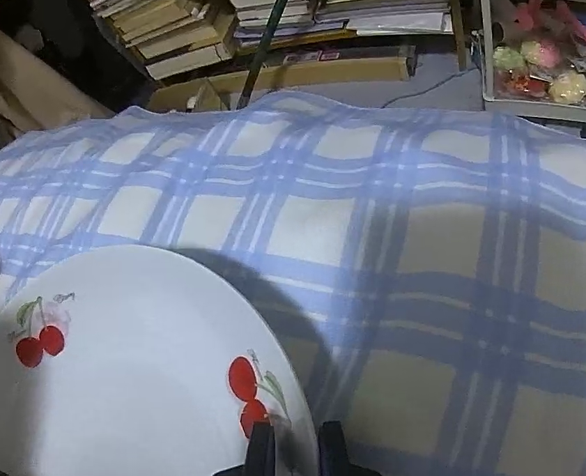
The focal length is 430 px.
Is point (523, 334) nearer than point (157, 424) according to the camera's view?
Yes

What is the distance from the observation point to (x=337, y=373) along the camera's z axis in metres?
0.133

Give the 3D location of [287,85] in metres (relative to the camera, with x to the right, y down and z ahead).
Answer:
(-0.012, -0.330, 0.886)

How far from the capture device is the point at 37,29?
78.6 centimetres

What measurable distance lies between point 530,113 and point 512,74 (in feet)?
0.235

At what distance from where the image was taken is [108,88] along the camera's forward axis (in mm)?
997

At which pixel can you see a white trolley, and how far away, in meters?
[546, 10], 0.652 meters

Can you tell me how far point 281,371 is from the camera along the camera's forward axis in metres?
0.119

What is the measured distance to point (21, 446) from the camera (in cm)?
15.6

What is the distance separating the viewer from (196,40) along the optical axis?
2.679 feet

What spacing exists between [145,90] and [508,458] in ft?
3.821

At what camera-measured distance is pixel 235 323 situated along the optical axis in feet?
0.449

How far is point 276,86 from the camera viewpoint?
894 mm

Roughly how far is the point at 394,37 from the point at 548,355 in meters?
0.800

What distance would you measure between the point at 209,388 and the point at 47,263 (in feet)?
0.445

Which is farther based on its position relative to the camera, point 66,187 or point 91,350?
point 66,187

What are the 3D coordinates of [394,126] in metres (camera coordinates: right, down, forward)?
(0.048, -0.055, 0.199)

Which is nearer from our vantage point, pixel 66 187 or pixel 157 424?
pixel 157 424
